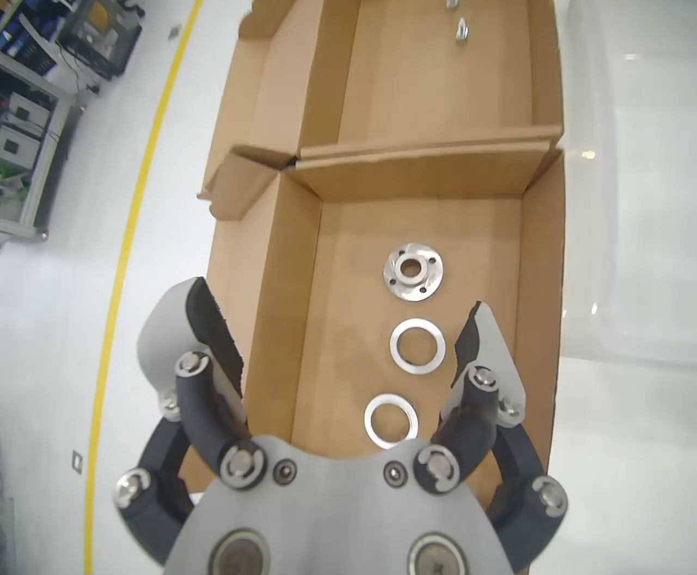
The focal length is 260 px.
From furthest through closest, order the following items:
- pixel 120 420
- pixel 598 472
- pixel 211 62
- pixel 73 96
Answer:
pixel 73 96 → pixel 211 62 → pixel 120 420 → pixel 598 472

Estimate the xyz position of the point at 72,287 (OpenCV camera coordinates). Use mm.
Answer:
(-1817, -24, 1661)

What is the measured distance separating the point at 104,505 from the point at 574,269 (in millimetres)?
2262

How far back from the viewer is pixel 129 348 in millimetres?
1388

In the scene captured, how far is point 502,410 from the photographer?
8.1 cm

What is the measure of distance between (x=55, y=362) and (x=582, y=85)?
2.69 metres

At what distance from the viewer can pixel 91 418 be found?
56.78 inches

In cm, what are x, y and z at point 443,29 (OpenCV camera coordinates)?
(11.9, -30.2, 27.8)

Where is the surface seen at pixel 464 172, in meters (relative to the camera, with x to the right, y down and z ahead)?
(0.104, -0.099, 0.215)

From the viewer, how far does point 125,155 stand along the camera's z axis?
1.66 metres

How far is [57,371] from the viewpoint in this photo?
5.302 ft

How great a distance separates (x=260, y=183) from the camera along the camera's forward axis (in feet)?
0.95

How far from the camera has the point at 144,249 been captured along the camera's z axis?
4.752 feet

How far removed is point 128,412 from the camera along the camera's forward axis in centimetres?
133.5

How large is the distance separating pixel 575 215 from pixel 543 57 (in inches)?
5.53

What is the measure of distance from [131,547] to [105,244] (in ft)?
5.73

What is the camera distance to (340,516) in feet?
0.17

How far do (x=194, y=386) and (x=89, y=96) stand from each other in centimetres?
331.5

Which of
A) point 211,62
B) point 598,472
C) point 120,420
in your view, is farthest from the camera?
point 211,62

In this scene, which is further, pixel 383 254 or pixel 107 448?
pixel 107 448

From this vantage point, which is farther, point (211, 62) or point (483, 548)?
point (211, 62)

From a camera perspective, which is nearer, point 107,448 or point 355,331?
point 355,331

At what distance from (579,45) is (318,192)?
0.31 m
